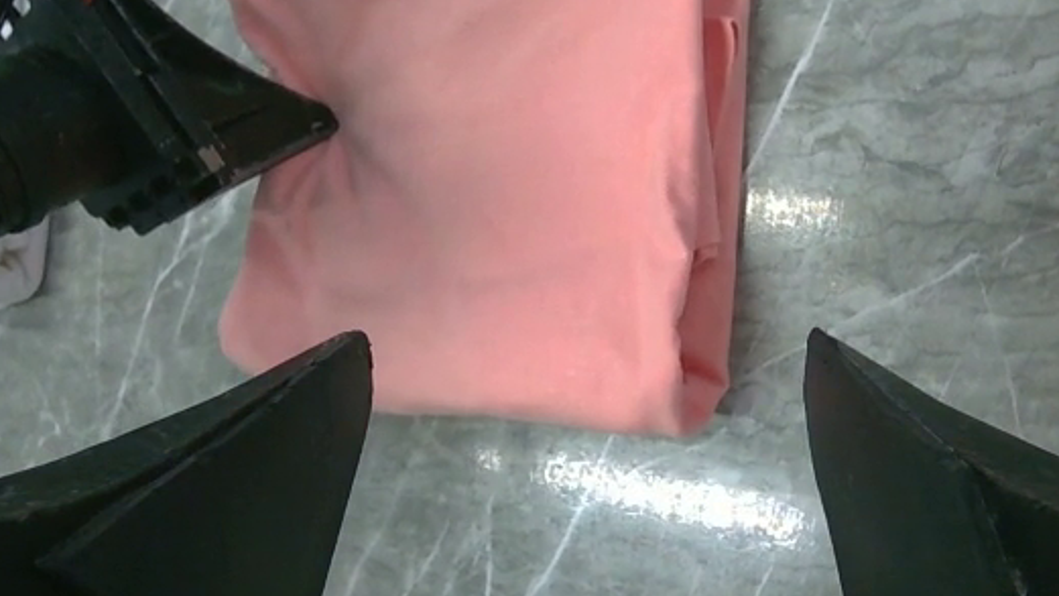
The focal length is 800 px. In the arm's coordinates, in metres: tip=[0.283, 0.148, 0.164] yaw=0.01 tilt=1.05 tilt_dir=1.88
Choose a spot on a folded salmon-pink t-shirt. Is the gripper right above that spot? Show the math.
Folded salmon-pink t-shirt: pixel (494, 137)
Where the gripper would land: (802, 346)
Gap right in the image ≈ -0.117 m
Gap up in the image ≈ 0.085 m
Image right, in the arm's axes = (cos(yaw), sin(yaw)) = (cos(0.01), sin(0.01)) = (1.000, 0.010)
Image up, in the arm's axes = (-sin(yaw), cos(yaw)) = (-0.010, 1.000)
Move = gap right * image right + gap up * image up = -0.117 * (1.000, 0.010) + 0.085 * (-0.010, 1.000) = (-0.118, 0.084) m
Target = tip + move = (0.283, 0.148) + (-0.118, 0.084) = (0.165, 0.232) m
Length of the move = sqrt((-0.118)^2 + 0.084^2) = 0.145 m
Lined up (within 0.02 m)? 0.145 >= 0.02, so no
